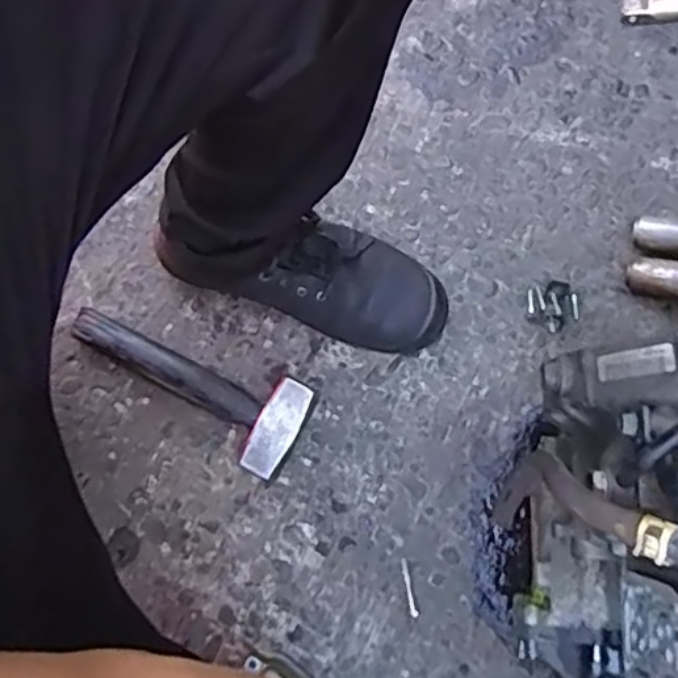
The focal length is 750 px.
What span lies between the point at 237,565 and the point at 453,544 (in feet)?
0.663

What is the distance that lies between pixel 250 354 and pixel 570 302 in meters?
0.327

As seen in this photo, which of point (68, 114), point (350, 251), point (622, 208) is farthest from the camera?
point (622, 208)

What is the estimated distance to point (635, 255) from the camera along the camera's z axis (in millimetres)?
764

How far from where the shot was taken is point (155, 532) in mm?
736

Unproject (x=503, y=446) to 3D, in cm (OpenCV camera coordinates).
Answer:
(16.1, 10.2, 74.2)

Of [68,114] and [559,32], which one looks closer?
[68,114]

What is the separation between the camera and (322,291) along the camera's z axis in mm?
688

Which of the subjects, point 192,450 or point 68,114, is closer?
point 68,114

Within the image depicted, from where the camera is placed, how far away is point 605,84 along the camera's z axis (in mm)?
803

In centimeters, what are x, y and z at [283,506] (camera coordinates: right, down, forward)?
(-5.2, 15.5, 73.7)

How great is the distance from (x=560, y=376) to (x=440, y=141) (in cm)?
38.0

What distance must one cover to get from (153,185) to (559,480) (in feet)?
1.739

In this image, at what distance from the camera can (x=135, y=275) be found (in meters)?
0.778

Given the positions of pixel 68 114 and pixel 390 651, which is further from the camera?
pixel 390 651

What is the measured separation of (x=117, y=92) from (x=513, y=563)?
0.557 metres

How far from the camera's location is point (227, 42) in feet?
1.127

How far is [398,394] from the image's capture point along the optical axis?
0.753 meters

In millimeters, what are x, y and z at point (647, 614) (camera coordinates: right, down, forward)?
(191, 168, 480)

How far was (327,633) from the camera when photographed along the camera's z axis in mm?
716

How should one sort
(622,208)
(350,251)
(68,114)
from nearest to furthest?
(68,114)
(350,251)
(622,208)

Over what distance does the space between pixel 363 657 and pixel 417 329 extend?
29.6cm

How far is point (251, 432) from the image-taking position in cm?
71.0
